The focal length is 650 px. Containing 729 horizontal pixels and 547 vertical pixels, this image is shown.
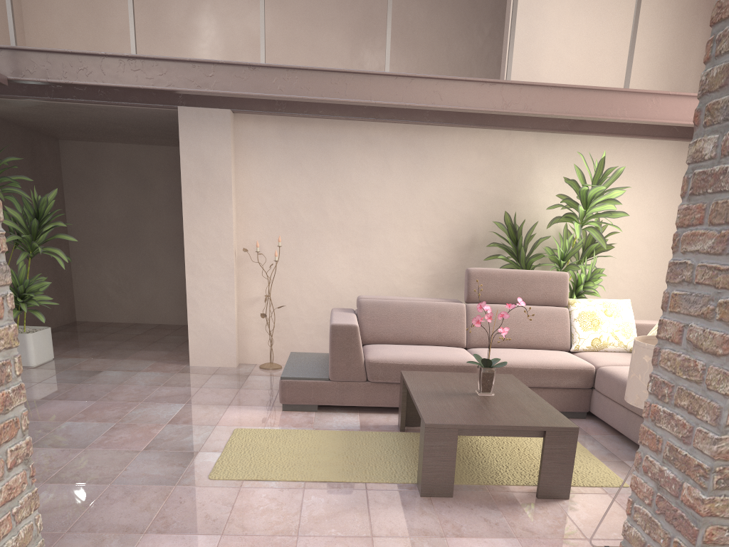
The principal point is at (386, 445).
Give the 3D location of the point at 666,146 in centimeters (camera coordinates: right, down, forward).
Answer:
(238, -254, 548)

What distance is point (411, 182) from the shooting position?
543cm

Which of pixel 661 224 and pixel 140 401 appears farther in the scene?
pixel 661 224

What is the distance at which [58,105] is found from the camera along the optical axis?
5.17 metres

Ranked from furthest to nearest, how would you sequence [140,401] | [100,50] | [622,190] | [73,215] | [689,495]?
[73,215] > [100,50] > [622,190] > [140,401] > [689,495]

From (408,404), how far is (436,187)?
2.41 m

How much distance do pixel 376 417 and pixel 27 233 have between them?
322 centimetres

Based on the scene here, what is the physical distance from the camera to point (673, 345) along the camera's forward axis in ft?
5.82

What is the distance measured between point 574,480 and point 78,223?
22.5 ft

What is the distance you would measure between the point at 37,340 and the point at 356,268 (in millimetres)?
2698

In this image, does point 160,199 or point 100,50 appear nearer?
point 100,50

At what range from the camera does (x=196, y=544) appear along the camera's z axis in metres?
2.40

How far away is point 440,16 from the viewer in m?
6.66

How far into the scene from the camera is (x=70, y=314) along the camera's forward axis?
25.3 ft

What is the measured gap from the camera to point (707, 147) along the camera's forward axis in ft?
5.31

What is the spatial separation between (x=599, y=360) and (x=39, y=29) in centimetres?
640

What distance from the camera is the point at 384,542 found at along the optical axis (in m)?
2.49

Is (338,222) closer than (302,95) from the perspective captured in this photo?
No

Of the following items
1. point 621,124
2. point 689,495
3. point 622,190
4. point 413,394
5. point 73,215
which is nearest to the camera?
point 689,495

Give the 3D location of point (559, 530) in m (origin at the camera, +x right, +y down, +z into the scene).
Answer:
(0.72, 0.35, 2.67)

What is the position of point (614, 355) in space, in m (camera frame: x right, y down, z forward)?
(1.65, -0.66, 4.67)

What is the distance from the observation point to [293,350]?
5792mm

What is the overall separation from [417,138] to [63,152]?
447cm
